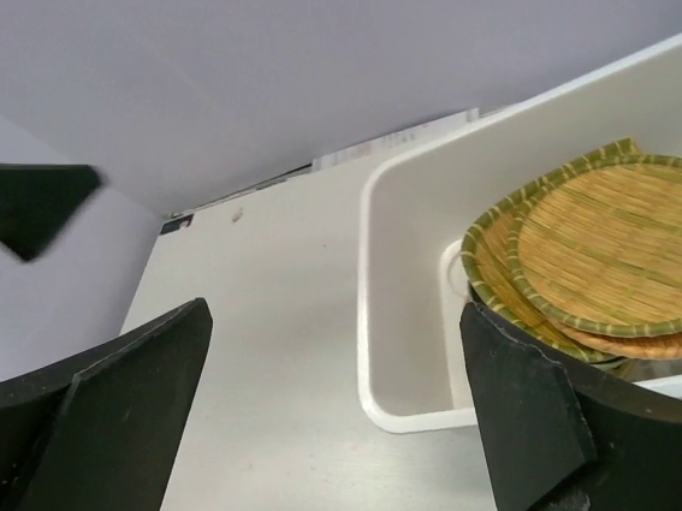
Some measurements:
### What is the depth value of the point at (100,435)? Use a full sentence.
The z-distance from the camera to the point at (100,435) is 8.6cm.

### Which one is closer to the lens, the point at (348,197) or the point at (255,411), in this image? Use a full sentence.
Measured from the camera, the closer of the point at (348,197) and the point at (255,411) is the point at (255,411).

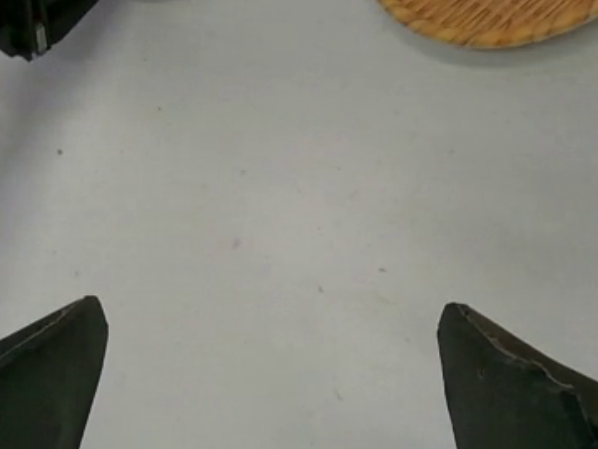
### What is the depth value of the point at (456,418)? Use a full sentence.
The z-distance from the camera to the point at (456,418) is 13.5cm.

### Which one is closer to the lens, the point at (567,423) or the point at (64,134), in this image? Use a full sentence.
Measured from the camera, the closer of the point at (567,423) and the point at (64,134) is the point at (567,423).

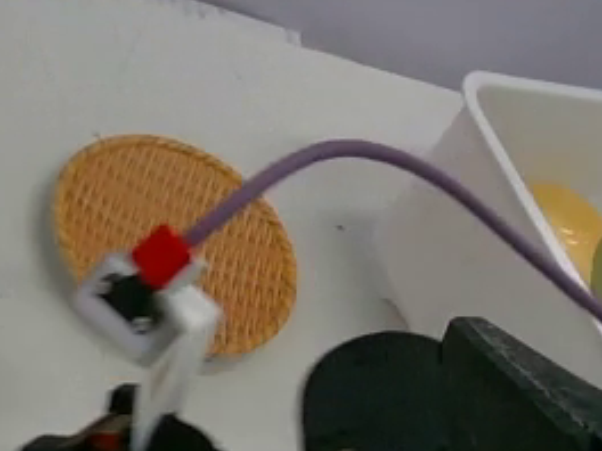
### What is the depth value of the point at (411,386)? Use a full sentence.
The z-distance from the camera to the point at (411,386) is 26.0cm.

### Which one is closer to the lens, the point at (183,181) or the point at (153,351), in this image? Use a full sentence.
Measured from the camera, the closer of the point at (183,181) and the point at (153,351) is the point at (153,351).

